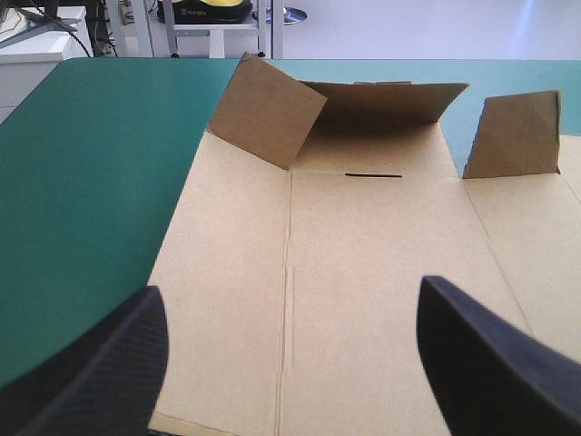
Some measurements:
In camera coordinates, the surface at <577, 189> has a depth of 18 in.
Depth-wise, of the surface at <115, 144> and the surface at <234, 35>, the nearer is the surface at <115, 144>.
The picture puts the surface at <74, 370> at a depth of 3 in.
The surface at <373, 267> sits 15 in from the camera.
